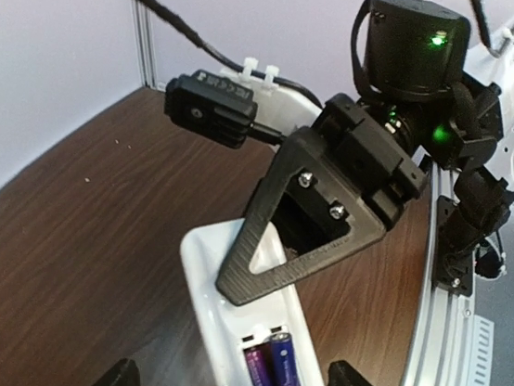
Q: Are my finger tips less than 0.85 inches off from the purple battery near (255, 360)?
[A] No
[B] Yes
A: A
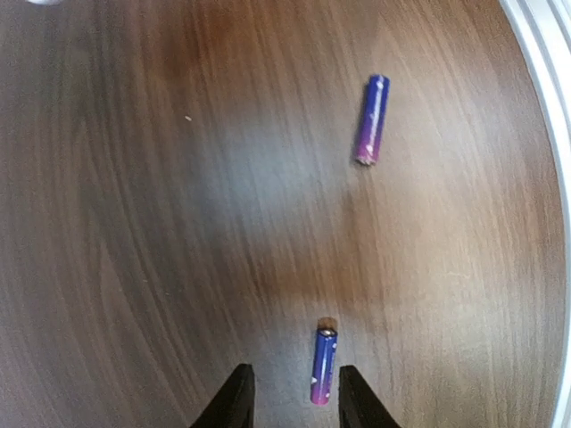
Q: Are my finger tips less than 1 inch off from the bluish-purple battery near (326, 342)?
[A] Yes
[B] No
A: B
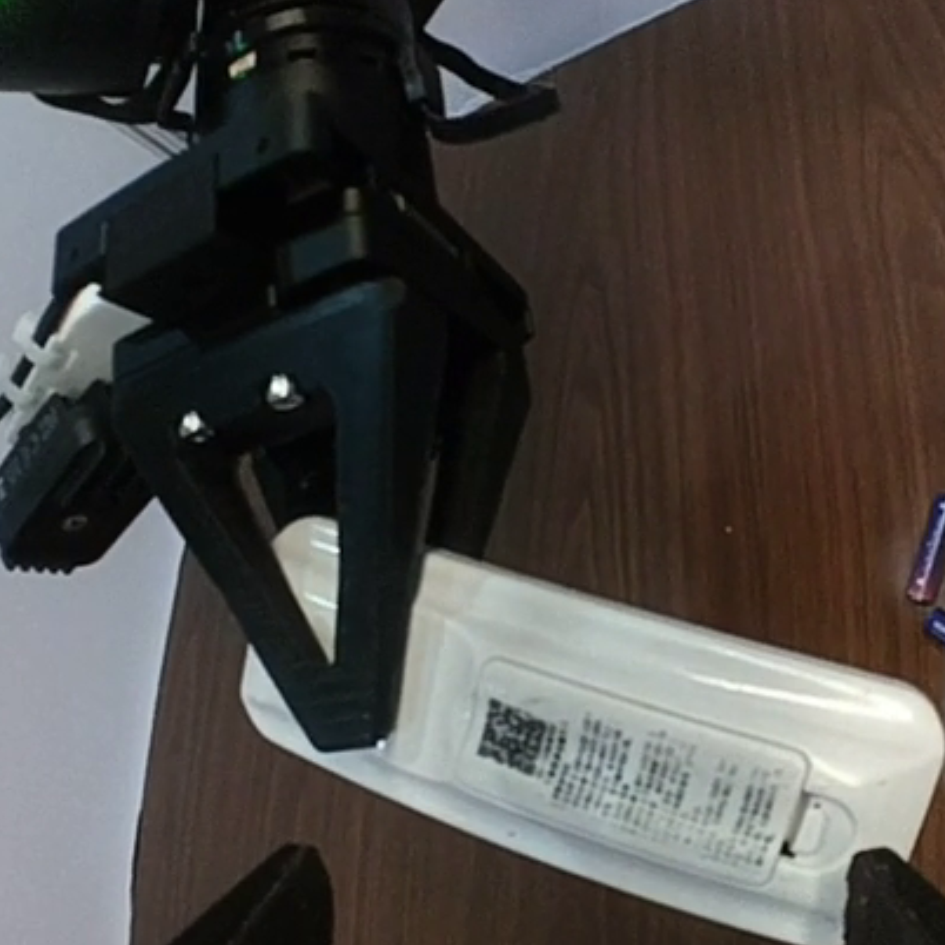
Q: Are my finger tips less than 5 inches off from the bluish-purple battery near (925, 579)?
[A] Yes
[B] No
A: B
